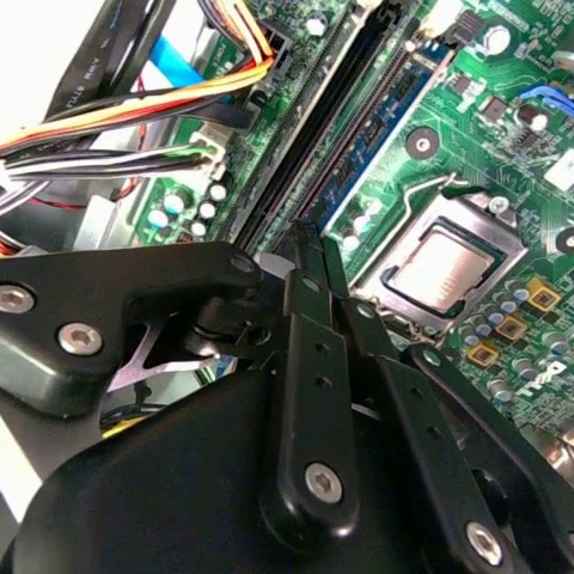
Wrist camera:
Input: From this view, does the processor socket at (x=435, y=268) appear narrower than 80 millimetres?
Output: Yep.
Input: In the image, to move the processor socket to the motherboard at (x=468, y=142), is the direction down or up?
Output: Up.
Input: Toward which side of the image, left or right, must the motherboard at (x=468, y=142) move to be horizontally centred?
Output: Left.
